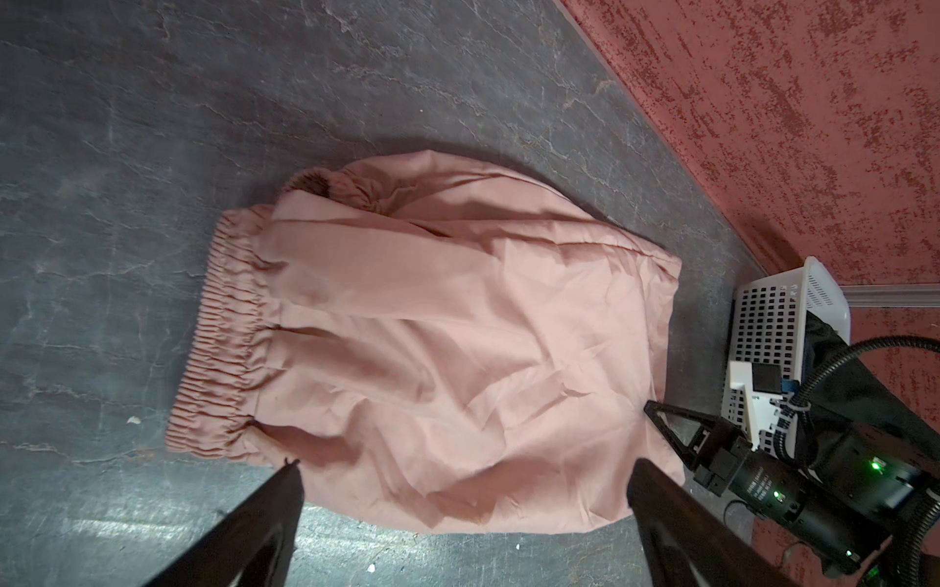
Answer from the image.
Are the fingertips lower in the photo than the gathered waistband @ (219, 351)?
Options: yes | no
yes
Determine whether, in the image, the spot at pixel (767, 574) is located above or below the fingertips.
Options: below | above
below
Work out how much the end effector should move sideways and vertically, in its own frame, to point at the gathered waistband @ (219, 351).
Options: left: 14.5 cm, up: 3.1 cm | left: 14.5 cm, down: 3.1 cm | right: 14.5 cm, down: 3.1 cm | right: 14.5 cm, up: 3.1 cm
left: 14.5 cm, down: 3.1 cm
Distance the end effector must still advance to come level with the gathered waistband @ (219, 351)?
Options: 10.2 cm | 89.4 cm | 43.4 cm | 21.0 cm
10.2 cm
